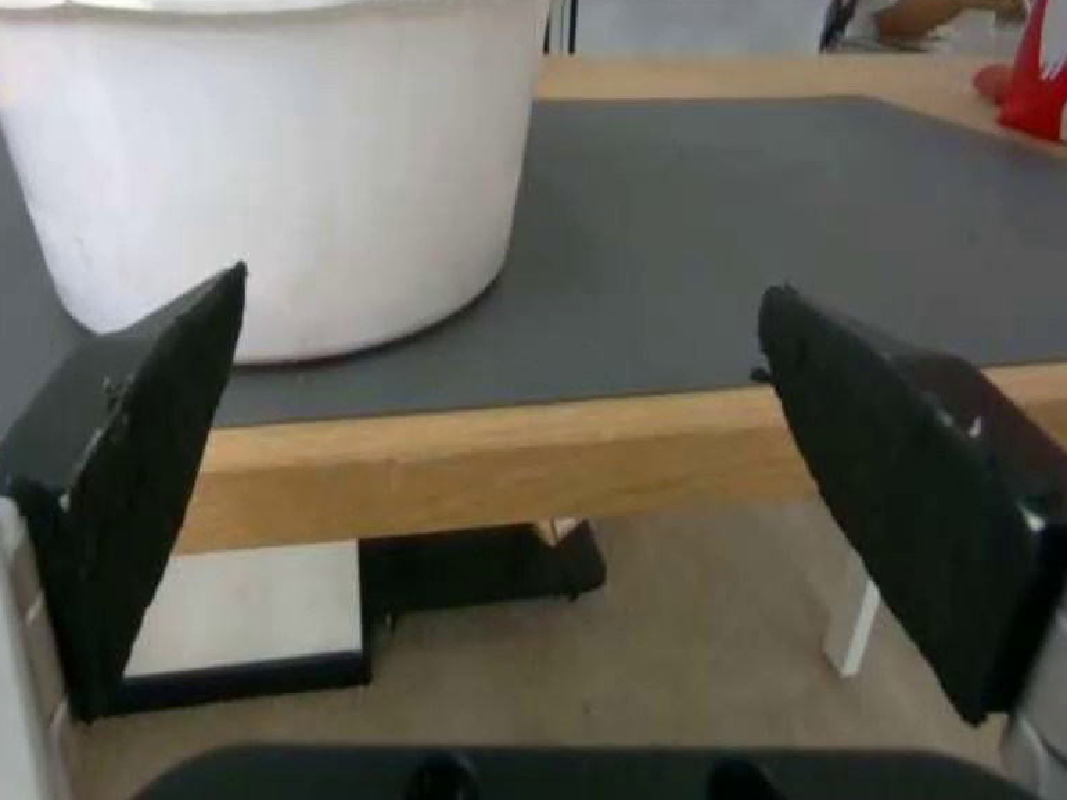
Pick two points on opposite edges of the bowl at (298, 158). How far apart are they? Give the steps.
Real size ≈ 18.5 cm
Edge pixels: (11, 158), (523, 158)
Size in pixels = 523 - 11 = 512 px
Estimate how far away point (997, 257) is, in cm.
32.7
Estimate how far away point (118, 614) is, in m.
0.092
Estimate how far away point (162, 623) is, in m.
1.030
